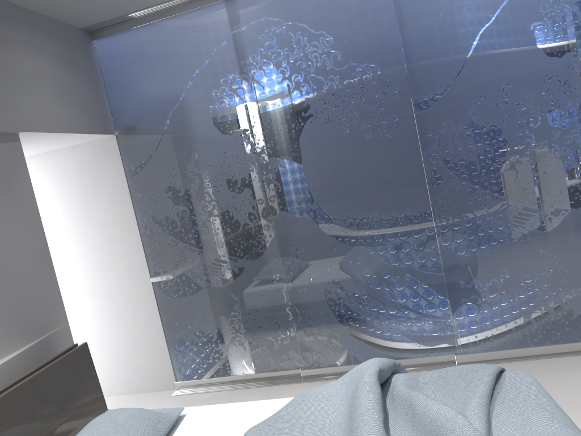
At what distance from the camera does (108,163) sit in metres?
3.75

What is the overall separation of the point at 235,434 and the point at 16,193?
5.58ft

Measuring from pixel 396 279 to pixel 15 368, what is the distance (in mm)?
2257

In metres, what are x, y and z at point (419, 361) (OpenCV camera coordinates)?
(0.87, 0.97, 3.40)

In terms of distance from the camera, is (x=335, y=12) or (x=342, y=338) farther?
(x=342, y=338)

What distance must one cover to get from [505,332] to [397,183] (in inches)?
46.3

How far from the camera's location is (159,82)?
11.6ft

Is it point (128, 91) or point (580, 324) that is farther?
point (128, 91)

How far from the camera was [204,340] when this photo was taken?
377cm

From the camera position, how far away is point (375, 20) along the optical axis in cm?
314

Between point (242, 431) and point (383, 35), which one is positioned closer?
point (242, 431)

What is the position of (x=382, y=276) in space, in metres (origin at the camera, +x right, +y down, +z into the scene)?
(0.61, 0.39, 3.37)

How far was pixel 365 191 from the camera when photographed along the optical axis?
331 cm

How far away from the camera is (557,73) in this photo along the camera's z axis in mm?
2940

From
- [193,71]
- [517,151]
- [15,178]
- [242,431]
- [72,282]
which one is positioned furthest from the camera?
[72,282]

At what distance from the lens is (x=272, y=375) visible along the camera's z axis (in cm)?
369

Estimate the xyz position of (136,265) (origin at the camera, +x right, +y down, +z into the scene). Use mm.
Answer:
(-1173, 365, 3831)

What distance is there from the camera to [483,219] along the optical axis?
3.15 m

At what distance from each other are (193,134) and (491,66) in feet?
6.51

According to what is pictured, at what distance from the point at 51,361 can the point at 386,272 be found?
2.05 metres

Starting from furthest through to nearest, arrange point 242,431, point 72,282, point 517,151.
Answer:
point 72,282 > point 517,151 > point 242,431

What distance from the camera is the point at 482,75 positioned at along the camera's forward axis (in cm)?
303

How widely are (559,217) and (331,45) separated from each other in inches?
69.4
